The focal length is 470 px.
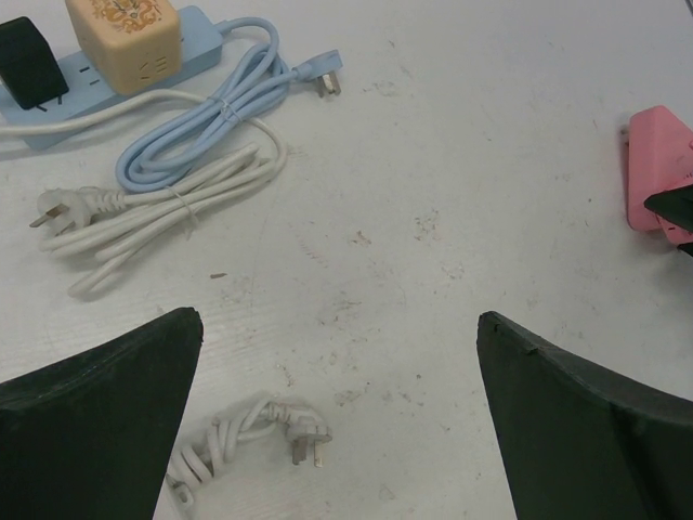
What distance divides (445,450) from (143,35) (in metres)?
0.38

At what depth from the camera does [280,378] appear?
36.3cm

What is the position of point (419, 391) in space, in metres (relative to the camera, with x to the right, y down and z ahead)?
(0.062, 0.111, 0.392)

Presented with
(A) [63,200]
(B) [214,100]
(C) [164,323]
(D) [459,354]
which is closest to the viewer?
(C) [164,323]

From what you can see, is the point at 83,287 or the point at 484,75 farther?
the point at 484,75

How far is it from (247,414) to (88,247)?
15.7 centimetres

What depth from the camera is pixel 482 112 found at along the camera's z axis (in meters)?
0.49

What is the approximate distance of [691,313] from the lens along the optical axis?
0.50 m

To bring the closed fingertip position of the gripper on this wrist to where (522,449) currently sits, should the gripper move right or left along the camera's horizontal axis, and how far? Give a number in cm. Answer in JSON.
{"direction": "right", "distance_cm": 4.4}

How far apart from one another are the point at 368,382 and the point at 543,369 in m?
0.30

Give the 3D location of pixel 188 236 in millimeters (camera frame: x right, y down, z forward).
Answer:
(-124, -18, 371)

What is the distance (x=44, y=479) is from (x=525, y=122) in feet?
1.73

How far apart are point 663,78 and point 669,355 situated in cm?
36.0

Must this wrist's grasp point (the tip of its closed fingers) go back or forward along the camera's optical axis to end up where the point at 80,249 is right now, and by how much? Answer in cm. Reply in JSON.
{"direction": "forward", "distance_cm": 16.1}

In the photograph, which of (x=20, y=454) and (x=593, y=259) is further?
(x=593, y=259)

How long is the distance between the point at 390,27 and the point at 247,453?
1.394ft

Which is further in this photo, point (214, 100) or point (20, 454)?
point (214, 100)

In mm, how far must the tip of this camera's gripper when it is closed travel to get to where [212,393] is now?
234

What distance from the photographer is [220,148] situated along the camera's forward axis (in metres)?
0.40

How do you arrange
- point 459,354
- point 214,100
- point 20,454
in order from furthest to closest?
point 459,354 → point 214,100 → point 20,454

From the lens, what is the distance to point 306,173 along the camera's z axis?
1.362 ft

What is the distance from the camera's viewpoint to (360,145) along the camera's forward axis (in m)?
0.44

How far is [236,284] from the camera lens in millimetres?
372

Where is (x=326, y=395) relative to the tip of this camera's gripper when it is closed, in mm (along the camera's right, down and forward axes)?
(-13, 89, 220)

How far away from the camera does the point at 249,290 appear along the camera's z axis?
374mm

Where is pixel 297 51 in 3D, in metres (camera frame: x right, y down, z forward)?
(-0.047, -0.197, 0.445)

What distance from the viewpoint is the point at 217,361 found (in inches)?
13.90
